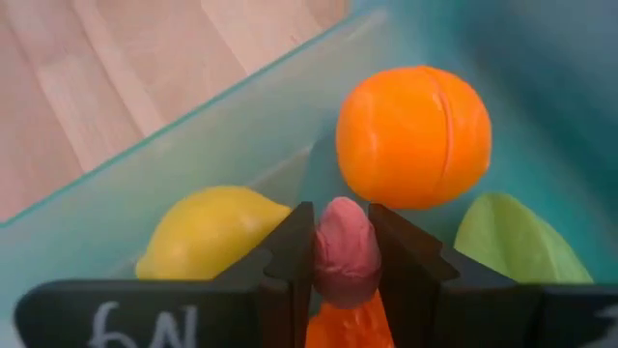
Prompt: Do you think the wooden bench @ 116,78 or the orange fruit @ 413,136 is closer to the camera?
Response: The orange fruit

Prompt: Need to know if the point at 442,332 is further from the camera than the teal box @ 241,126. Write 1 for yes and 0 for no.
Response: 0

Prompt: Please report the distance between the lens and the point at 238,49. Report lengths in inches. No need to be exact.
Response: Approximately 6 inches

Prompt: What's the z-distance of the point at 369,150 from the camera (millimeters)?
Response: Approximately 105 millimeters

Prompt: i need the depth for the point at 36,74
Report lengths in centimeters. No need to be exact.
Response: Approximately 16 centimeters

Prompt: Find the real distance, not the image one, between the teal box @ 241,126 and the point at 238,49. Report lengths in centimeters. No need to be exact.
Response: Approximately 4 centimeters

